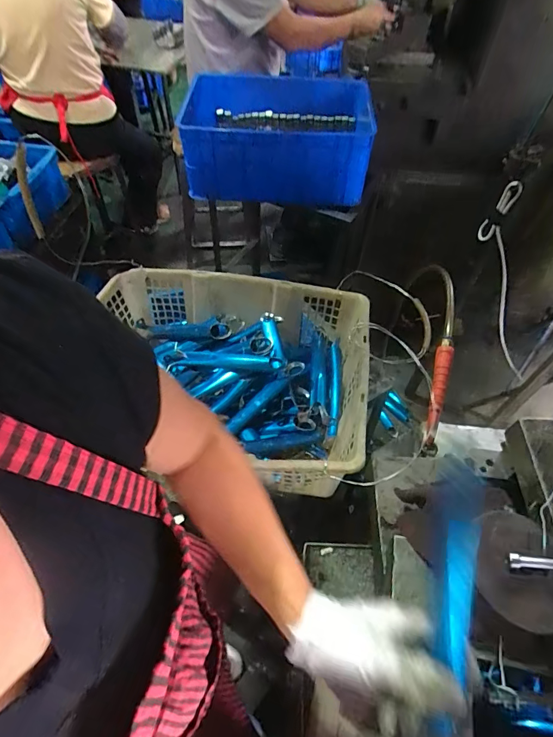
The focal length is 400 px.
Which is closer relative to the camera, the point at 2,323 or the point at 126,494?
the point at 2,323

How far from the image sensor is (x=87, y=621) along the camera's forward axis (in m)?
0.194

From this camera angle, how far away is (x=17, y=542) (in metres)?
0.170

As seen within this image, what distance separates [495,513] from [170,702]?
0.353 m

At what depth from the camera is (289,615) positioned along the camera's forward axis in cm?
31.6

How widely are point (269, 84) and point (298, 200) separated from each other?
0.423 m

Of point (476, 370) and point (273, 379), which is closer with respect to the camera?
point (273, 379)

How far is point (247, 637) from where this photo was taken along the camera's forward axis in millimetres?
1053

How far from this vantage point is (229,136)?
3.333ft

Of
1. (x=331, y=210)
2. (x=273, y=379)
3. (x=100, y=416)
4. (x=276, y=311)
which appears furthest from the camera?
(x=331, y=210)

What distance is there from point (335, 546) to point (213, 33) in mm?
1455

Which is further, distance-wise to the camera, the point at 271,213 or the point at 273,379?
the point at 271,213

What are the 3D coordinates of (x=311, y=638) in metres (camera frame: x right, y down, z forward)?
(0.026, 0.204, 0.303)

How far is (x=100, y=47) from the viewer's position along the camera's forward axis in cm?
160.7

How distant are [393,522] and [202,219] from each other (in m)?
1.782

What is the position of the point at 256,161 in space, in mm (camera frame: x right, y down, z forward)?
(-54, -553, 1069)

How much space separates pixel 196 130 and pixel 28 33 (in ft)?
2.315

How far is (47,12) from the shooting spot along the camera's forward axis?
1.197 meters

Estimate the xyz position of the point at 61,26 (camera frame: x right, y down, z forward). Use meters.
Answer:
(-0.660, -1.050, 1.232)

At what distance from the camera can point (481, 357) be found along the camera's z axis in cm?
130.1

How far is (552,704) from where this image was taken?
324 mm

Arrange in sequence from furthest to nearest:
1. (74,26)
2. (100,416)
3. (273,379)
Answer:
1. (74,26)
2. (273,379)
3. (100,416)

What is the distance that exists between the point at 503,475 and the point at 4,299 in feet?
1.832
